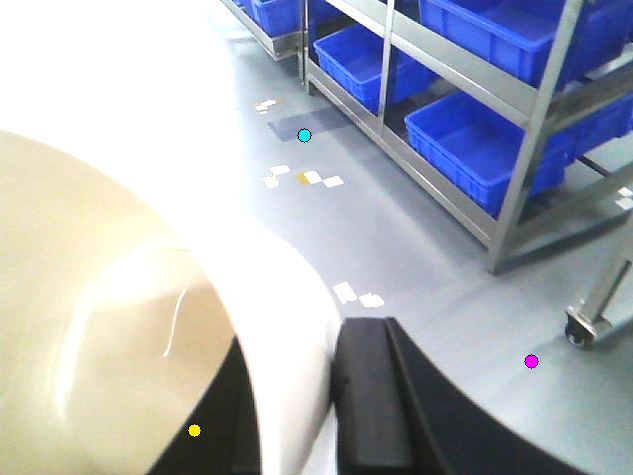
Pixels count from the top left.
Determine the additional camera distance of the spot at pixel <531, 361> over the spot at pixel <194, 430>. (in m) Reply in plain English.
Roughly 1.14 m farther from the camera.
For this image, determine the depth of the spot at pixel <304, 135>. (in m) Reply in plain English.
About 2.00 m from the camera.
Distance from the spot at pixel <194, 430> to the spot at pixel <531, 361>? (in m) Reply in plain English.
Best guess: 1.31 m.
